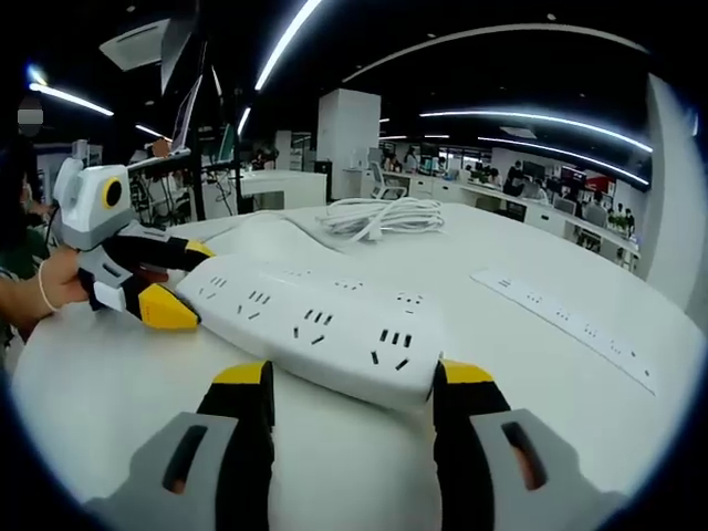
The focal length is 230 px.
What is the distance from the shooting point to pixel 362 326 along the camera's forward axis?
0.427 feet

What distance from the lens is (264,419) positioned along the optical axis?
0.069 metres

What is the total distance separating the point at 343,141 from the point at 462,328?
191.77 inches

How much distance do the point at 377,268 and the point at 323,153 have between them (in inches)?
198.68

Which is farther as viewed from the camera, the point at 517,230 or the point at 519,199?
the point at 519,199

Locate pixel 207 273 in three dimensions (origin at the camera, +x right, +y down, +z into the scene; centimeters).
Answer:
(-12.7, 0.8, 17.6)

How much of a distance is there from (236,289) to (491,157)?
6.182 m

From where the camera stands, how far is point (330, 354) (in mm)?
117

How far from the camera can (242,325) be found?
135 millimetres

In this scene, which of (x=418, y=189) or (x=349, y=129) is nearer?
(x=418, y=189)

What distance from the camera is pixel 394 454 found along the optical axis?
8.3cm

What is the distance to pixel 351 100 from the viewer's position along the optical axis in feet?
13.236

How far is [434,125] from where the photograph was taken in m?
4.659

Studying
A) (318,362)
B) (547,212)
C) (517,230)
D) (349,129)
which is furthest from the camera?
(349,129)

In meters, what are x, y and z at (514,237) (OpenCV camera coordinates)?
(0.388, -0.065, 0.458)

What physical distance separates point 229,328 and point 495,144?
631.4 centimetres

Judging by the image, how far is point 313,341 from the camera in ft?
0.407
